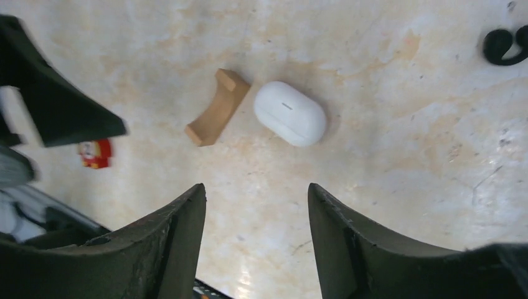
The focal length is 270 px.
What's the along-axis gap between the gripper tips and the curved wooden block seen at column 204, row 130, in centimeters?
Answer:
10.8 centimeters or so.
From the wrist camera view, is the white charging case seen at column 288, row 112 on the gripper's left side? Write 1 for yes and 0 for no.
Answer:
0
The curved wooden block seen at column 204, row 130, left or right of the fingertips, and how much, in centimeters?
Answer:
Approximately 5.5 centimeters to the left.
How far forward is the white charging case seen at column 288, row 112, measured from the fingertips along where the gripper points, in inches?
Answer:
3.2 inches.
